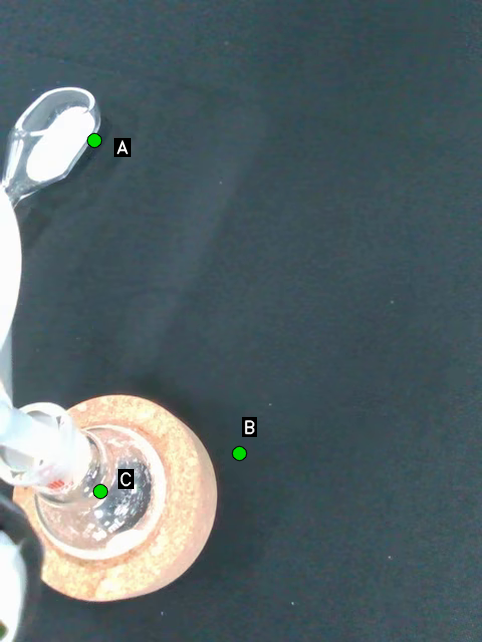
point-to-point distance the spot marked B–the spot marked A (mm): 196
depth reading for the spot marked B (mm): 272
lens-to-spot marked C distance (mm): 227
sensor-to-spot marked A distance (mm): 348
